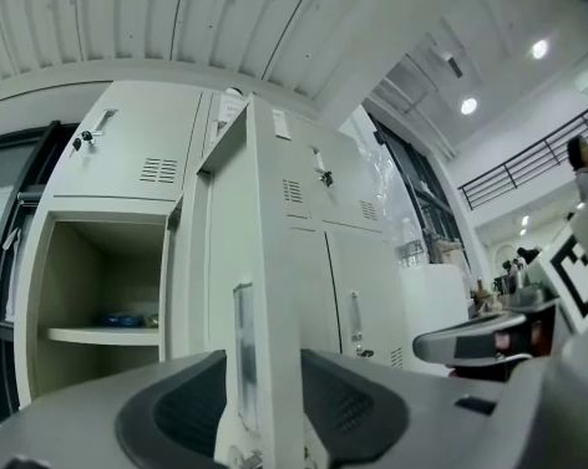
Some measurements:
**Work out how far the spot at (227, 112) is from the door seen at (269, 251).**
About 54.4 cm apart.

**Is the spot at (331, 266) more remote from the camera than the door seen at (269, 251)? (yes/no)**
Yes

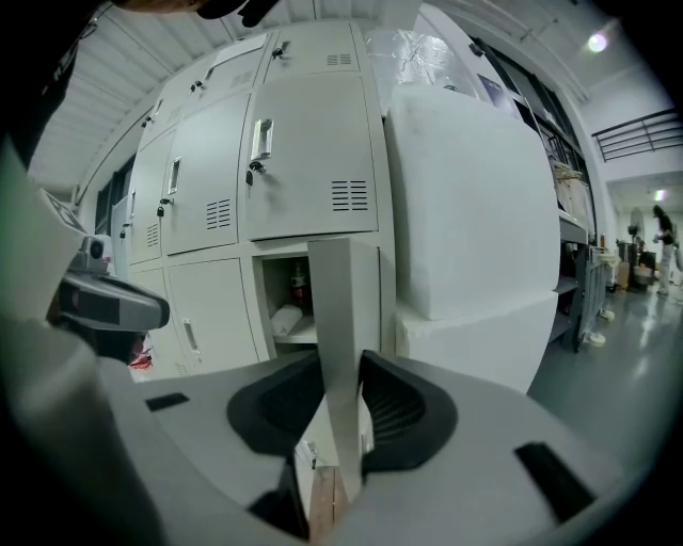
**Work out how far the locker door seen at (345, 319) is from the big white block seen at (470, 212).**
About 30.6 cm apart.

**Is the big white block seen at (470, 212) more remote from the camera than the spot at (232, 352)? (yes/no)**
No

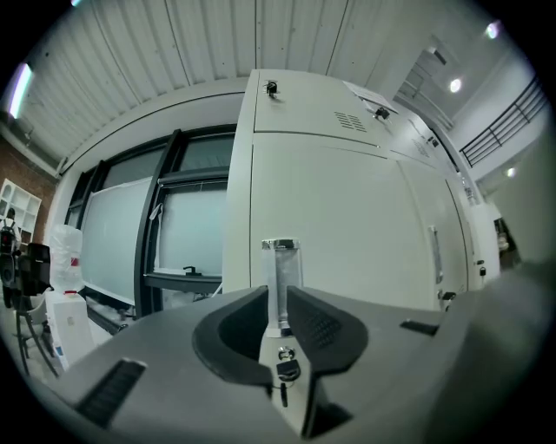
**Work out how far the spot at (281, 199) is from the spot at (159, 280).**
About 111.0 cm apart.

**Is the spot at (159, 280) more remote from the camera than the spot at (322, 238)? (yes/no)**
Yes

